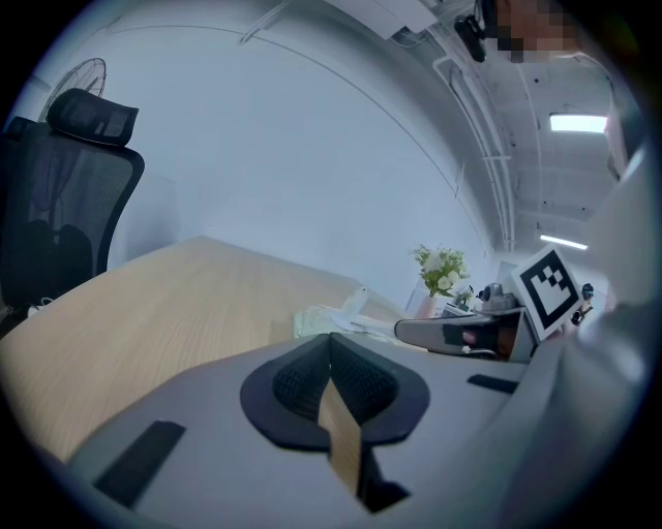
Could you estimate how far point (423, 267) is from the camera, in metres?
roughly 0.493 metres
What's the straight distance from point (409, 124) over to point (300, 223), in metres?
roughly 1.349 metres
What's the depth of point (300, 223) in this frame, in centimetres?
roughly 86.3 centimetres
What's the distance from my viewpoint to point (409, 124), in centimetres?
roughly 103.4 centimetres
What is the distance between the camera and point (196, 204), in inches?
roughly 24.0 inches
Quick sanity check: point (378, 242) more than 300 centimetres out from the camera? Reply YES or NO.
NO
